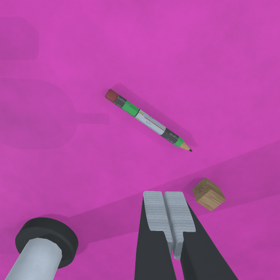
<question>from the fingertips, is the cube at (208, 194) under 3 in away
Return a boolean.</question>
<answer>False</answer>
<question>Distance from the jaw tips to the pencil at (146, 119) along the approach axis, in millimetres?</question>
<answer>115</answer>
